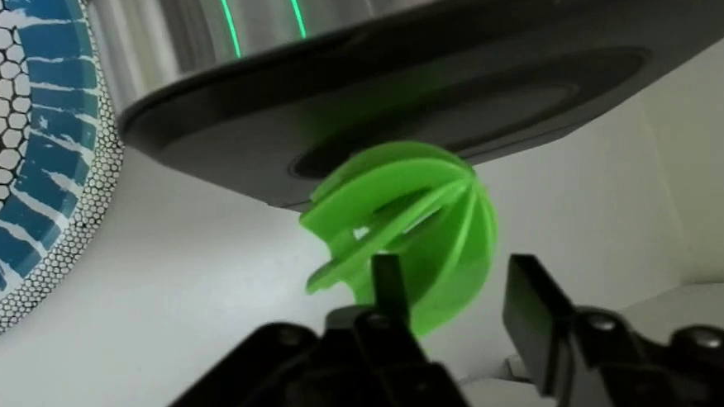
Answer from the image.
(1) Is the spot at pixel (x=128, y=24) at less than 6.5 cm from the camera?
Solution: No.
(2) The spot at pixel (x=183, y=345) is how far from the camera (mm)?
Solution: It's about 489 mm away.
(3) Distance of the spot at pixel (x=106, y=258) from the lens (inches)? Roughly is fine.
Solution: 19 in or so.
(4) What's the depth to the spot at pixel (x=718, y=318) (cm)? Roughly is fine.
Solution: I'd say 56 cm.
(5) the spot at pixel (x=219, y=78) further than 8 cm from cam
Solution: Yes.
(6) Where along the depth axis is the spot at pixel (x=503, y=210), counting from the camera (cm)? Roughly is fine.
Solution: 65 cm.
